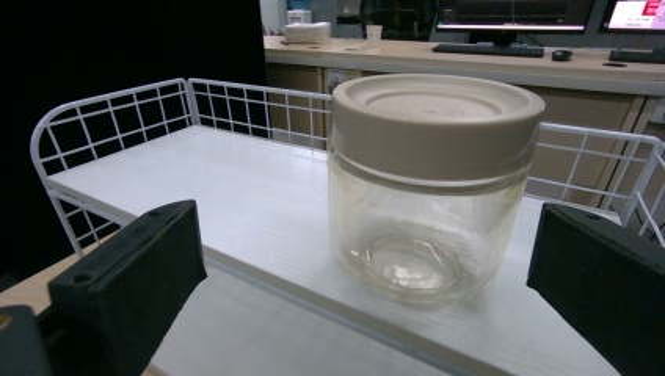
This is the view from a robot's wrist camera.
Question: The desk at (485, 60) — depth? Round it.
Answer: 1.28 metres.

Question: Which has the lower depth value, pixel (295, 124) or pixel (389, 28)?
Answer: Pixel (295, 124).

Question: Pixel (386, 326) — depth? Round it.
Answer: 0.15 metres.

